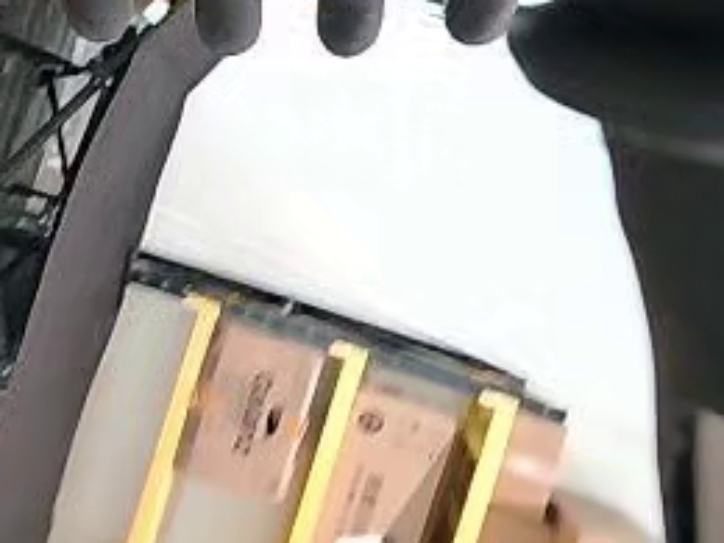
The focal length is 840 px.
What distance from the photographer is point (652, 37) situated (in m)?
0.060

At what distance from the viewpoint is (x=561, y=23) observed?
0.067 m

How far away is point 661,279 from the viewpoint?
7.1cm

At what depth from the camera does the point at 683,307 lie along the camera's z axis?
0.229 feet

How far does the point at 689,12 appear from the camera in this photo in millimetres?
58
